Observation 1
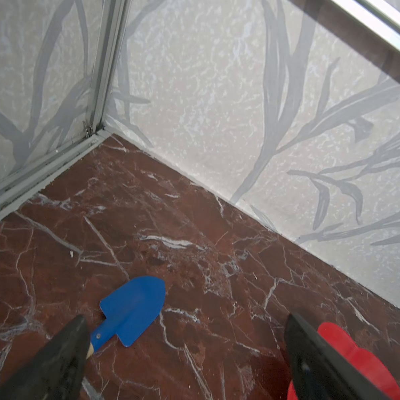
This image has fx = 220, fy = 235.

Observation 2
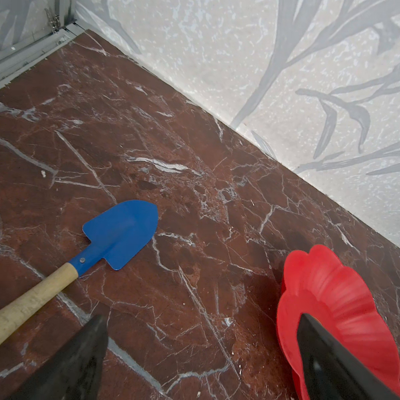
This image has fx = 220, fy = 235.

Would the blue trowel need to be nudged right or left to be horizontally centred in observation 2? right
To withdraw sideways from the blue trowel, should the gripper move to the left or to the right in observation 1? right
